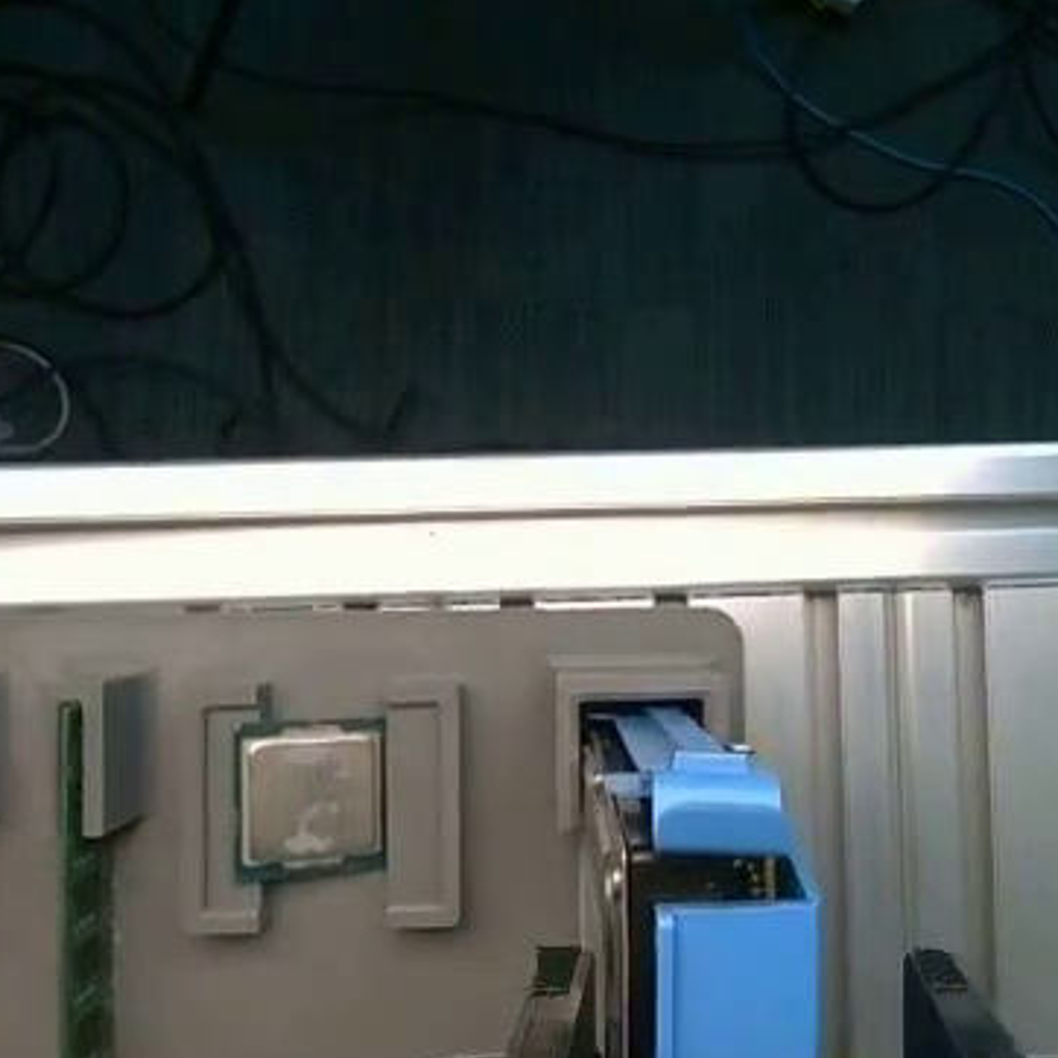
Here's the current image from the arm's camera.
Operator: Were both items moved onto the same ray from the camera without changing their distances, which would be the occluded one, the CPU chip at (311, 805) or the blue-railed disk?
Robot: the CPU chip
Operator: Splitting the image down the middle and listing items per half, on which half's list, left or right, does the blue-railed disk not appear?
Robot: left
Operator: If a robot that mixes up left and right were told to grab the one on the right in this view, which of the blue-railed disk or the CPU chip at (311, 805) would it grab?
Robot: the CPU chip
